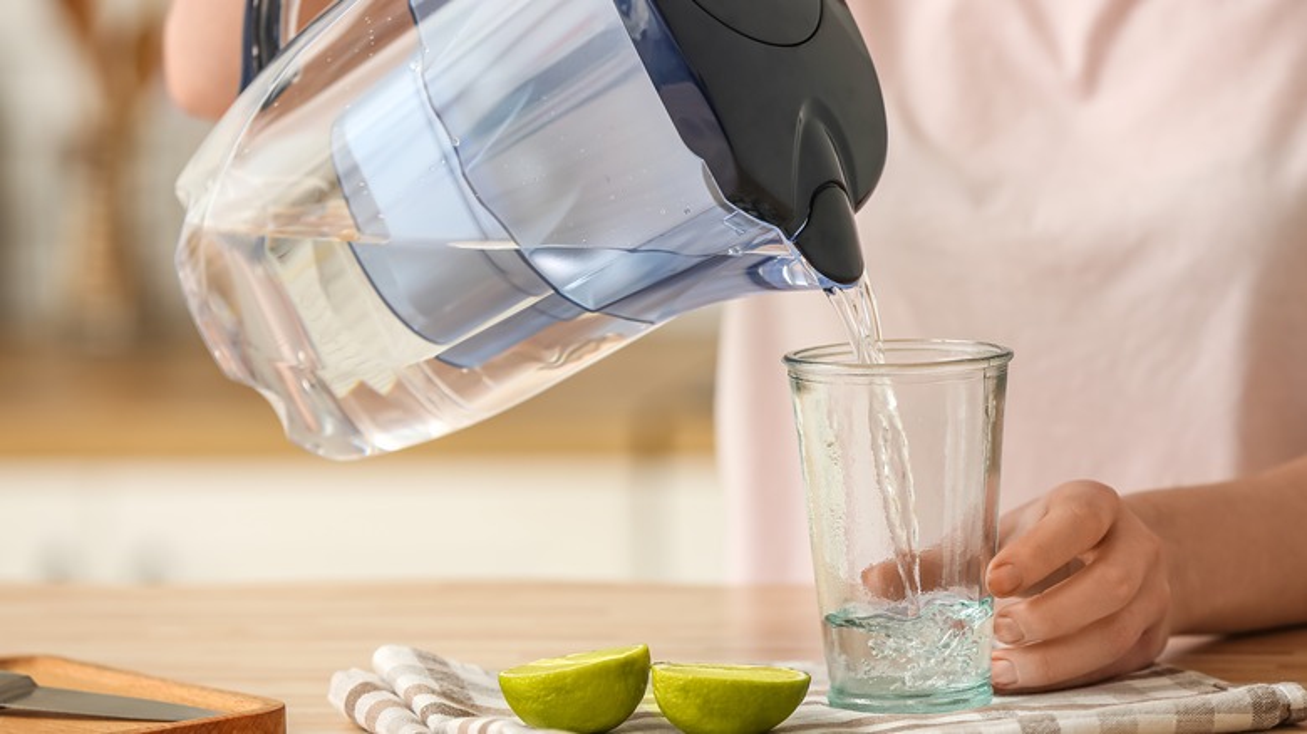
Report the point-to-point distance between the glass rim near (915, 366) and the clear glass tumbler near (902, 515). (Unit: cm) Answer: around 5.6 centimeters
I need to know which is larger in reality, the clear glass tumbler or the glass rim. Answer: the clear glass tumbler
